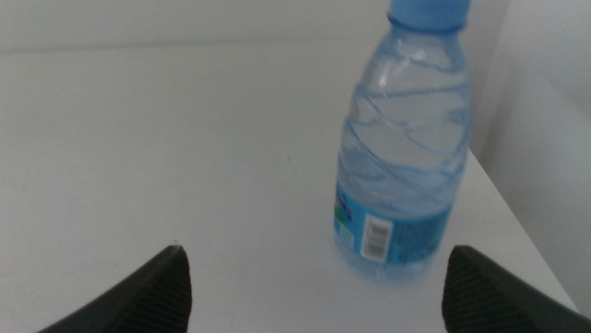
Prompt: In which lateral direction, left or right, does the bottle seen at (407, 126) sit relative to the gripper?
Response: right

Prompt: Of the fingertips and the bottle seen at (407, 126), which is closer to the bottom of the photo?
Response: the fingertips

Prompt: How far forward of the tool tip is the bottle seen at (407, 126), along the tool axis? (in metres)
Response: 0.075

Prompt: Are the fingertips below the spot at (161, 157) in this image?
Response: yes

